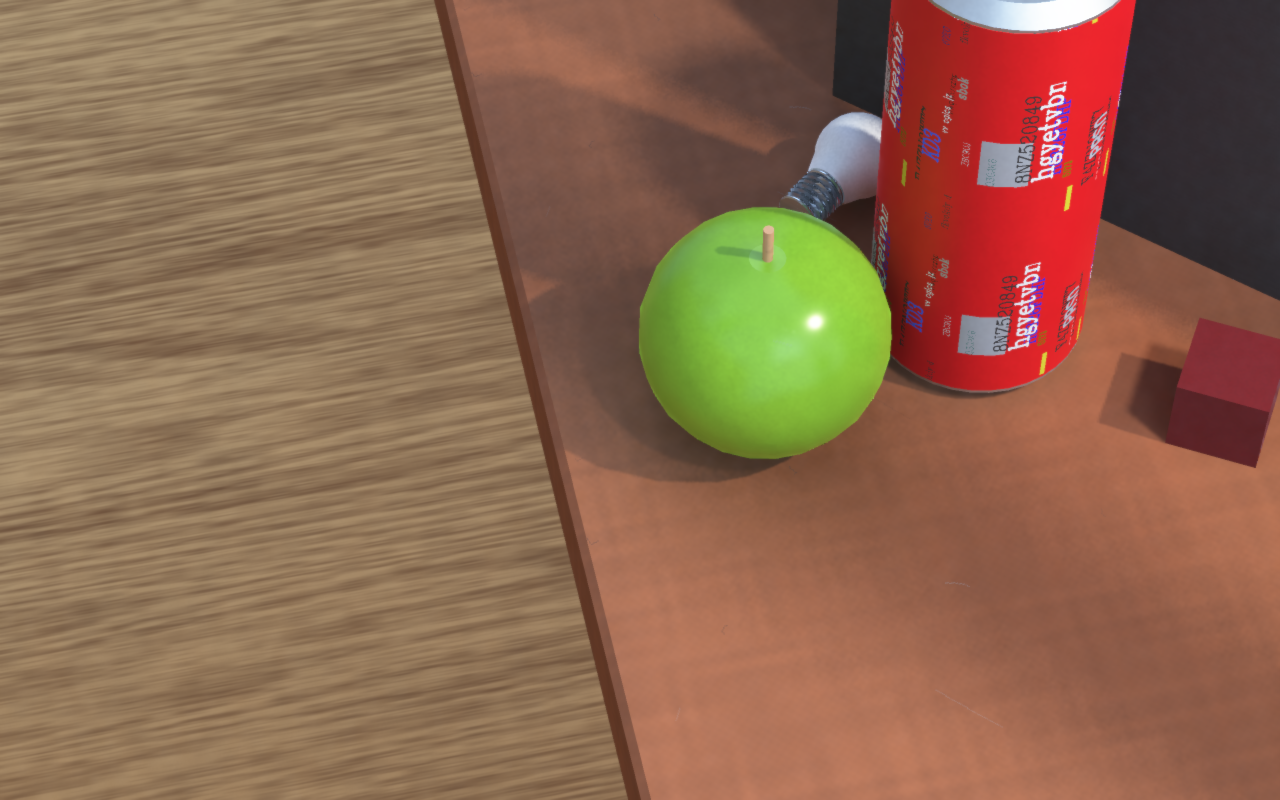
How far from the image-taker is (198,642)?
164.5cm

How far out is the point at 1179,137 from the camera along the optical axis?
30.55 inches

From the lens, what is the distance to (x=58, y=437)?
5.660ft

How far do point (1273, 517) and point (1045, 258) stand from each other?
0.278ft

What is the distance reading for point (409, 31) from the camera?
1.91 meters

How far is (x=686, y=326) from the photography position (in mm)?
735

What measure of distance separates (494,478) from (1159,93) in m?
0.97

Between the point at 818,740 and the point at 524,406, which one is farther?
the point at 524,406

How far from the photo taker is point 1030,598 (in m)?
0.74

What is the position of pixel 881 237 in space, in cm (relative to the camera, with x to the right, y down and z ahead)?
(5.7, -3.8, 75.9)

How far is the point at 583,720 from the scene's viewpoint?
1.61 m

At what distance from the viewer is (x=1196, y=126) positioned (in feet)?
2.53

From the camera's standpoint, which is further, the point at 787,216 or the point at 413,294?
the point at 413,294

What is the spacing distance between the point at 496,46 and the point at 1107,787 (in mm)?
268

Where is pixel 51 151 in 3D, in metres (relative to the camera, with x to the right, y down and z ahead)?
(-0.340, -0.144, 1.850)

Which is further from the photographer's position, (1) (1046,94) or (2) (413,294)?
(2) (413,294)

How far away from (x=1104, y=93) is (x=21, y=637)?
3.447ft
